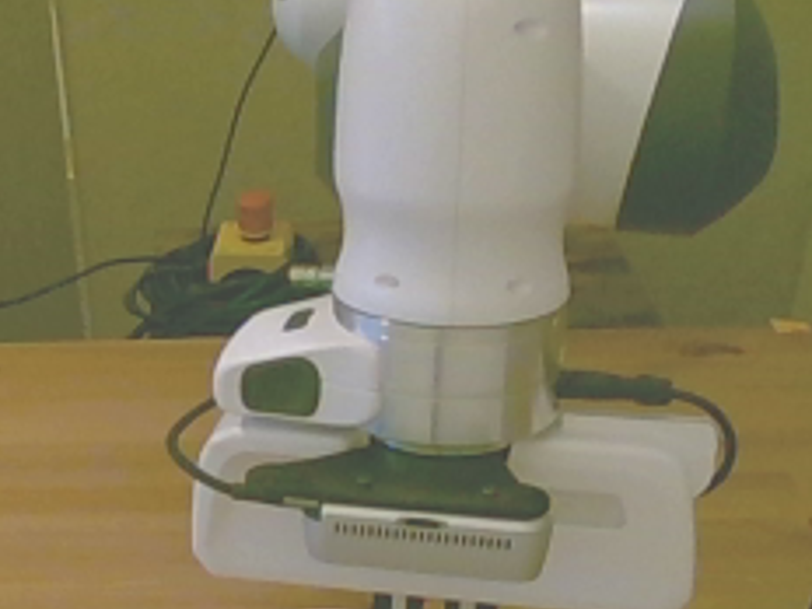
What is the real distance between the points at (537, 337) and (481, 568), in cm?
10.1
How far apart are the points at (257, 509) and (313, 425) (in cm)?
4.9
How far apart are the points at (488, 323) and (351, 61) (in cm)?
10.1
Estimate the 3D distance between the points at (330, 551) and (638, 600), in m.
0.12
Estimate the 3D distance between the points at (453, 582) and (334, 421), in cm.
8.6
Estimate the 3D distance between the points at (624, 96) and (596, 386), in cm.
11.1
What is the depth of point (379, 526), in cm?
54.5
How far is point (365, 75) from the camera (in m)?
0.46
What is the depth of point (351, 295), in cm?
49.8
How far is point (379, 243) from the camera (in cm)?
48.3
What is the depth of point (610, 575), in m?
0.53
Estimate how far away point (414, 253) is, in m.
0.48
